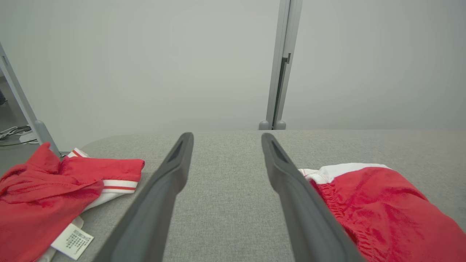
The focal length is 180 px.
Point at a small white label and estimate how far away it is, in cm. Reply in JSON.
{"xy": [71, 242], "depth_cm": 18.2}
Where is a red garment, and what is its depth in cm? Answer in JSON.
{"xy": [49, 187], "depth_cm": 19.0}
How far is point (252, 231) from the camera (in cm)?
20.4
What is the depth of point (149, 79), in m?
0.64
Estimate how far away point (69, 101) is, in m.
0.67
